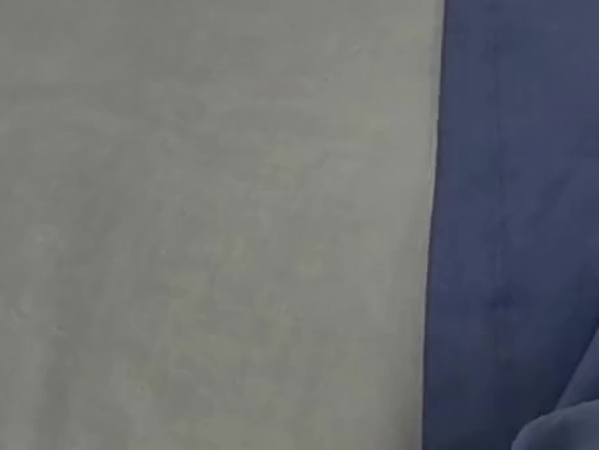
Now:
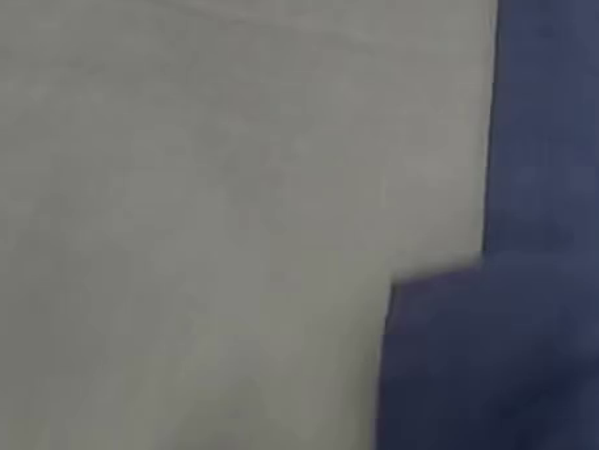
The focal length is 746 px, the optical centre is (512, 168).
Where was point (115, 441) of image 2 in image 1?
[208, 57]
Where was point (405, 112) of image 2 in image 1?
out of view
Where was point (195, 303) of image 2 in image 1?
out of view
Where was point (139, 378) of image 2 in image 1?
[226, 30]
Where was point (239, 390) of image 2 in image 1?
[292, 28]
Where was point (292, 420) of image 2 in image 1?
[327, 37]
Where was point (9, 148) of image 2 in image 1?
out of view
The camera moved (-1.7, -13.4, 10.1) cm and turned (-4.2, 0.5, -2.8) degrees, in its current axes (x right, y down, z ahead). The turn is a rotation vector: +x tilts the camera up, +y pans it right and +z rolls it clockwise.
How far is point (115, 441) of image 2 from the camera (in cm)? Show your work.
Same point in image 1: (208, 57)
Lens distortion: too large to triangulate
Estimated depth: about 16.1 cm
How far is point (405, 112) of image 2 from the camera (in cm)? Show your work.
Same point in image 1: out of view, so can't triangulate
Estimated depth: about 24.2 cm
